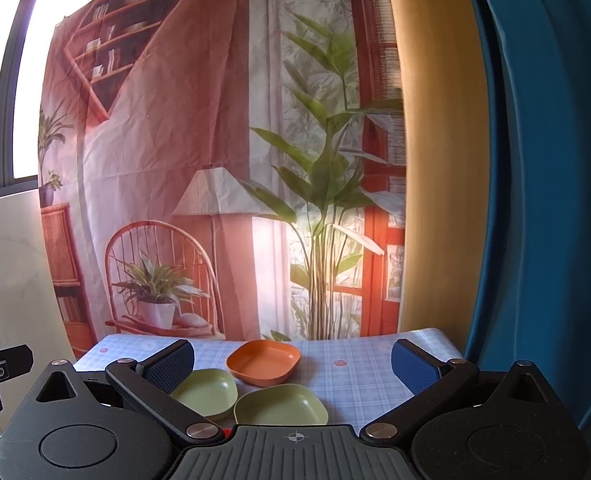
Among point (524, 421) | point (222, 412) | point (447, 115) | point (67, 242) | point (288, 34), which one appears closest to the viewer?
point (524, 421)

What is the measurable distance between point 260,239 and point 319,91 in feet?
1.336

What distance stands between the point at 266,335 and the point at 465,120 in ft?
2.740

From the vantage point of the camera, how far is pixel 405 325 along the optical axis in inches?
30.52

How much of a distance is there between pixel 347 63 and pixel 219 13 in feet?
1.267

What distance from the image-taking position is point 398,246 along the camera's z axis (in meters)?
0.742

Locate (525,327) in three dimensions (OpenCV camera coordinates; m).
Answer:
(0.353, 0.123, 0.357)

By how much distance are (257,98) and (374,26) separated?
0.372m

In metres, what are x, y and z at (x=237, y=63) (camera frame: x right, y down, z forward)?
(-0.148, -0.465, 0.697)

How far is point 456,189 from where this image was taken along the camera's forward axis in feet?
2.487

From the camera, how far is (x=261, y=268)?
0.802m

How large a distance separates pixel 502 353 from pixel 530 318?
0.158 meters

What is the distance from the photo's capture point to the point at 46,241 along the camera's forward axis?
866 mm

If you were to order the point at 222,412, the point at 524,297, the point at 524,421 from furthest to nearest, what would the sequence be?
the point at 222,412 > the point at 524,297 > the point at 524,421

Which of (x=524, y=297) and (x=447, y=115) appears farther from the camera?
(x=447, y=115)

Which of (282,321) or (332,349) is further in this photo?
(282,321)

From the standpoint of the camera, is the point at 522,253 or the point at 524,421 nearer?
the point at 524,421

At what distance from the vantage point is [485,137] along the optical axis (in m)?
0.696

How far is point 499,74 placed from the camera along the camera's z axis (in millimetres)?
584

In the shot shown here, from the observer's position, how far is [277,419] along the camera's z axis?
0.455 metres

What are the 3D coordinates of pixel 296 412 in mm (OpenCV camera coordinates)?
(2, 297, 471)

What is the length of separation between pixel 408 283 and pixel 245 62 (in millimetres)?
730

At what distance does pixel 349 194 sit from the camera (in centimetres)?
73.5
